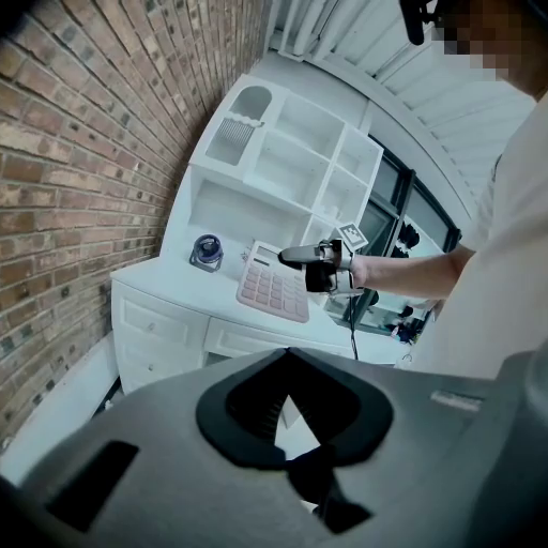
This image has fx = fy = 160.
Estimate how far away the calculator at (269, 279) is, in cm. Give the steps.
Physical span ≈ 11.6 cm
Endpoints: (243, 271), (305, 290)
Apparent span = √((305 - 243)² + (290 - 271)²) = 65 px
Depth = focal length × physical span / apparent span = 160 × 11.6 / 65 = 28.6 cm
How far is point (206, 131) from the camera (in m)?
0.62
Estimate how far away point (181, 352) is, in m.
0.52
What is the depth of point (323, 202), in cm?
106.5
